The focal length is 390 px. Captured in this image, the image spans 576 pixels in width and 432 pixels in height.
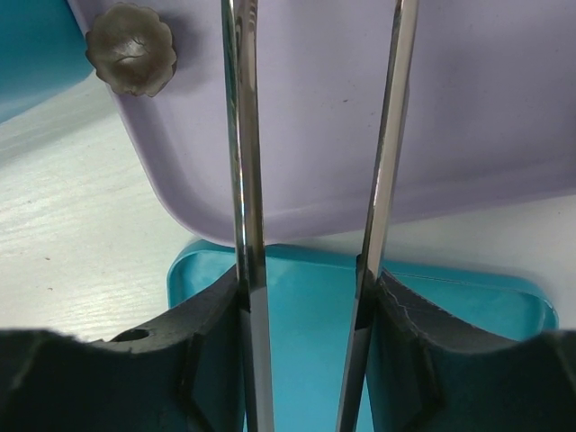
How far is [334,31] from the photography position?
0.135m

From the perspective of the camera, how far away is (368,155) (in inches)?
6.08

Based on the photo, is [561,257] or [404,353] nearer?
[404,353]

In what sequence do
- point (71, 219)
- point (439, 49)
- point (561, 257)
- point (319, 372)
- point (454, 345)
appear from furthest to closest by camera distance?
point (319, 372) > point (71, 219) > point (561, 257) > point (439, 49) > point (454, 345)

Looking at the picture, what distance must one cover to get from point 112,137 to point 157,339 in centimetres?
12.6

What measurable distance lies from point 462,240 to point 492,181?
0.100 ft

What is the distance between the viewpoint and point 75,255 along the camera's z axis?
0.205 m

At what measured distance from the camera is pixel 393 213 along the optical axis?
0.160 meters

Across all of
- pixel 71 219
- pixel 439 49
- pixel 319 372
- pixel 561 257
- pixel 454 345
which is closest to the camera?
pixel 454 345

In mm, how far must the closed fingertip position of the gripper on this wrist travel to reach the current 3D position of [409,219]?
46

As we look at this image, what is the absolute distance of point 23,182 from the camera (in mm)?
189

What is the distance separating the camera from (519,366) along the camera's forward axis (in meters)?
0.038

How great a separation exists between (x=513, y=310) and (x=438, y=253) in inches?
1.95

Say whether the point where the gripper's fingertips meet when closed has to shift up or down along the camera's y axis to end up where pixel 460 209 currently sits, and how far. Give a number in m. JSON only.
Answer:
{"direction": "up", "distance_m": 0.020}

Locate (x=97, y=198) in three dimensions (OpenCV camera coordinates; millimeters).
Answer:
(-88, -8, 187)

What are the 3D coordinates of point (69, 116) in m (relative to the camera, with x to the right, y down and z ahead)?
(-0.092, -0.042, 0.169)

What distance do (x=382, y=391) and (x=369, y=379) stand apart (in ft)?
0.065

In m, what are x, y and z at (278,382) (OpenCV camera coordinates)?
(-0.005, 0.097, 0.226)

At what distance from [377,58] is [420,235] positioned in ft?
0.255

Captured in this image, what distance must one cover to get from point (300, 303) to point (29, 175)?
0.141 m

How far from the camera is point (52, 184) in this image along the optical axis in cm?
18.7

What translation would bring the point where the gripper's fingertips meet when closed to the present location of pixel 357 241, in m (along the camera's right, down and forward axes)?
(0.024, -0.006, 0.027)

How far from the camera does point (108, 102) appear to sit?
0.164 metres

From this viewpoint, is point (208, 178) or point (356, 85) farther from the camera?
point (208, 178)

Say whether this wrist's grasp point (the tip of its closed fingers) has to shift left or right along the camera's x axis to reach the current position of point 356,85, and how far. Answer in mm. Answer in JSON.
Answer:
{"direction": "right", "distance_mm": 18}

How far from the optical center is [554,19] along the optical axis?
122mm

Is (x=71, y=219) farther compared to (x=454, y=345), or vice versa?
(x=71, y=219)
